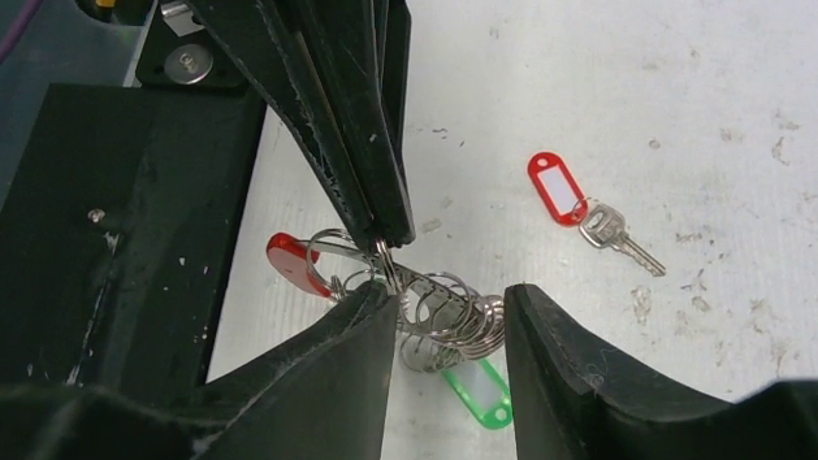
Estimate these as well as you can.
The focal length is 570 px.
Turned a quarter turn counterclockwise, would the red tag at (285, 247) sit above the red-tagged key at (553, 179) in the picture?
no

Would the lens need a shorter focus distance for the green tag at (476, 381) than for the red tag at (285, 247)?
no

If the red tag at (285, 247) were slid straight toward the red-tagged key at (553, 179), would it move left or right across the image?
right

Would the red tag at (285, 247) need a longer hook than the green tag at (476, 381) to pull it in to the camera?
no

